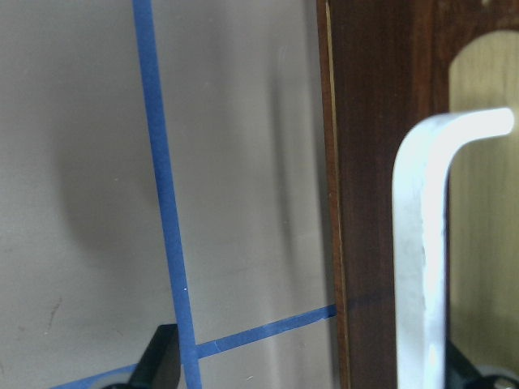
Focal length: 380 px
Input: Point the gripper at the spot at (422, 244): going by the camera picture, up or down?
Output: up
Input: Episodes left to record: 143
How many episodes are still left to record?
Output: There are 143 episodes left to record.
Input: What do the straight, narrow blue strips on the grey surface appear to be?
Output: They appear to be strips of blue tape.
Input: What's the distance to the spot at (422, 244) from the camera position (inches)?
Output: 4.9
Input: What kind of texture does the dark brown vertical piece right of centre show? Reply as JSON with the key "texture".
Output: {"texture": "wood grain"}
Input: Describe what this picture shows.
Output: A close view of a grey surface marked with blue lines, beside a dark brown wooden-looking piece, a pale curved bar and a tan area, with black gripper parts at the bottom edge.
